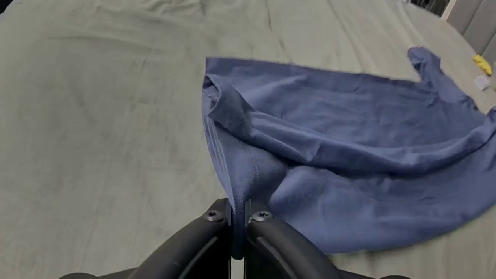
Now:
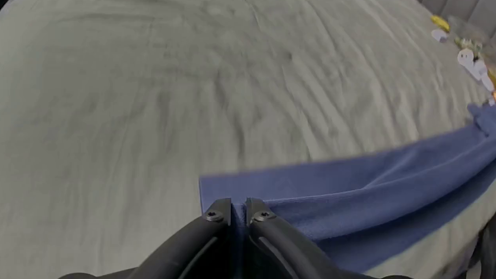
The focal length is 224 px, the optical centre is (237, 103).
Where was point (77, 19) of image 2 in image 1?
[67, 38]
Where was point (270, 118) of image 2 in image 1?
hidden
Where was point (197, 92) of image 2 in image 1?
[181, 185]
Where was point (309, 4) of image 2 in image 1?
[347, 38]
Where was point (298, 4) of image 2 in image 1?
[334, 39]
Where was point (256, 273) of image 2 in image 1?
on the gripper
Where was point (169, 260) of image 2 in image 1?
on the gripper
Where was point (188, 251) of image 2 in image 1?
on the gripper
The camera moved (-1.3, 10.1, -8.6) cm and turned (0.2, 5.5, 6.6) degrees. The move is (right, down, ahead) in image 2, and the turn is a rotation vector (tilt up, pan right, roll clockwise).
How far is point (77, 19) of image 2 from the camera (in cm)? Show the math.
Match in image 1: (67, 38)
Lens distortion: too large to triangulate
Estimated depth ≈ 38.6 cm
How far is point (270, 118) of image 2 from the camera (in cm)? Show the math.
Match in image 1: hidden, so can't triangulate
Estimated depth ≈ 27.0 cm
